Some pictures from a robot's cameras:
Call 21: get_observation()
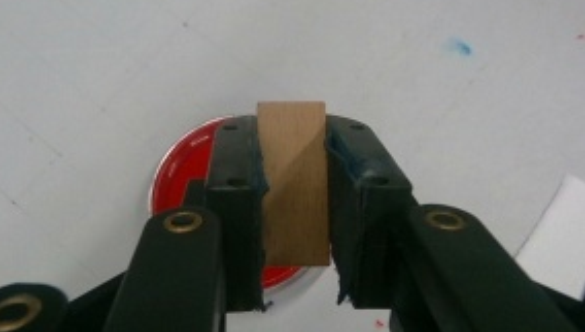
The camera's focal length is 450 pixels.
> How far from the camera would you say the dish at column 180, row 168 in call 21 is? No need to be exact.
192 mm.
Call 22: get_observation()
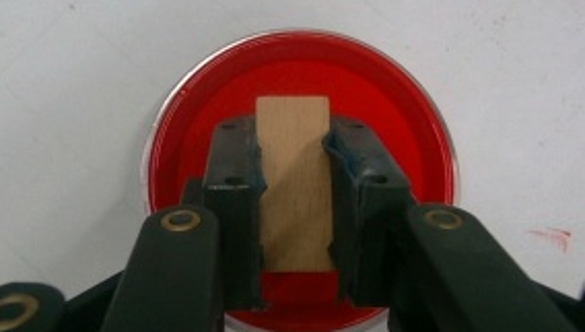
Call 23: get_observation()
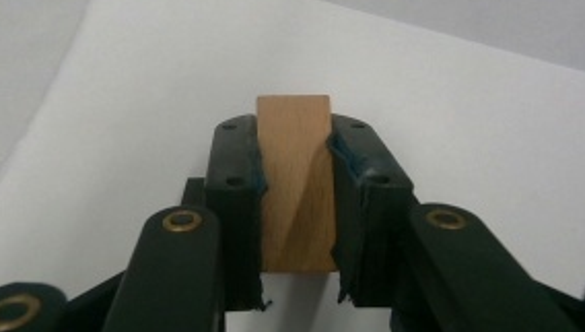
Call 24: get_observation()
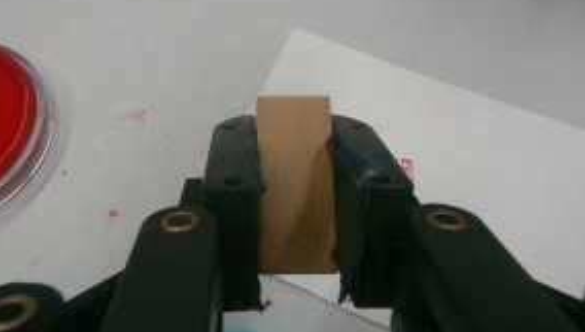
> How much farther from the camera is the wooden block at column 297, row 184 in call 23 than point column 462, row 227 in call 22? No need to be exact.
21 mm.
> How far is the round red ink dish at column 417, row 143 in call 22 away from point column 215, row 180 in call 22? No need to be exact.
59 mm.
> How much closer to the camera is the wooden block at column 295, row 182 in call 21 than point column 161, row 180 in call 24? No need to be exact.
74 mm.
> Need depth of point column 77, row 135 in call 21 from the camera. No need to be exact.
209 mm.
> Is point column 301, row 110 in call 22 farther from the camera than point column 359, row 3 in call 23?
No.
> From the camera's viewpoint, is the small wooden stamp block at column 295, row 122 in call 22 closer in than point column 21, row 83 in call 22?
Yes.
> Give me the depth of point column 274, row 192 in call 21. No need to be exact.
100 mm.
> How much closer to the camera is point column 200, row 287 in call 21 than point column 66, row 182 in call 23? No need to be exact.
48 mm.
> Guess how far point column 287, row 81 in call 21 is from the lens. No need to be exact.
220 mm.
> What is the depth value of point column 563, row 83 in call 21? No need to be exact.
223 mm.
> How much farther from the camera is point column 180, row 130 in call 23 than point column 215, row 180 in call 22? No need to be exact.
34 mm.
